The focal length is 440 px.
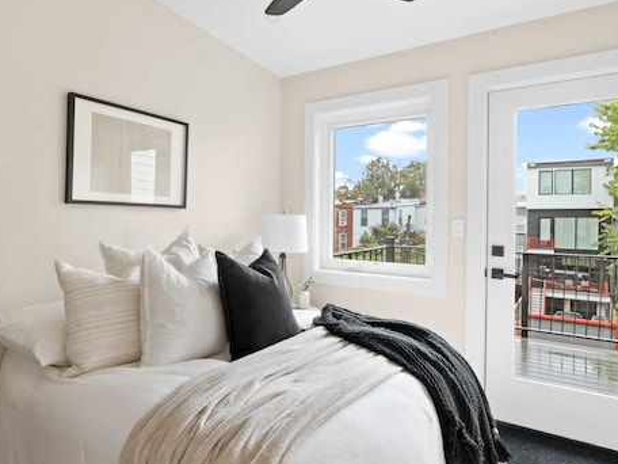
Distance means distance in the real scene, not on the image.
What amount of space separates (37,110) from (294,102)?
2014mm

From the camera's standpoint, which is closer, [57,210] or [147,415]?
[147,415]

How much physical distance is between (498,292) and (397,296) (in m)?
0.65

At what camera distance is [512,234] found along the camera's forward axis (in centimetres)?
272

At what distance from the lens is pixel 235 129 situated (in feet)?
10.3

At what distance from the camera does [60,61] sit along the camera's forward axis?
2.06 m

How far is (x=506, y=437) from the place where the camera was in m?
2.68

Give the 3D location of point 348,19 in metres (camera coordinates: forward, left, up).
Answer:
(2.69, -0.24, 1.32)

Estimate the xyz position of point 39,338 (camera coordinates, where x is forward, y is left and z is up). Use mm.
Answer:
(1651, 1045, -412)

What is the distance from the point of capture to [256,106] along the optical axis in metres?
3.35

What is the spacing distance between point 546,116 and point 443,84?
64 centimetres

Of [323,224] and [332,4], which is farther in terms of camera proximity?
[323,224]

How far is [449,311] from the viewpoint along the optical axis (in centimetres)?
292

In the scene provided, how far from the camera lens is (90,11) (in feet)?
7.15

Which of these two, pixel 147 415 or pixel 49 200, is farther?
pixel 49 200

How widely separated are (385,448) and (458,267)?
1.89 m

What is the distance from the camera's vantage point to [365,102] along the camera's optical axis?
320 centimetres

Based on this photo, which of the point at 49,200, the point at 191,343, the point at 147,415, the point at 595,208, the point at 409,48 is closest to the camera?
the point at 147,415

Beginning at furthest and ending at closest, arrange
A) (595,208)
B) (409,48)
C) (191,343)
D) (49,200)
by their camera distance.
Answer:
(409,48)
(595,208)
(49,200)
(191,343)

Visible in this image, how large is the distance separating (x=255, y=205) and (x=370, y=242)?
36.6 inches

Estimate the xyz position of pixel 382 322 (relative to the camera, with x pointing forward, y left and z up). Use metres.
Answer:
(2.06, -0.34, -0.42)

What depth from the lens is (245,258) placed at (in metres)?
2.28

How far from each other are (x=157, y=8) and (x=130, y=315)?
186 cm
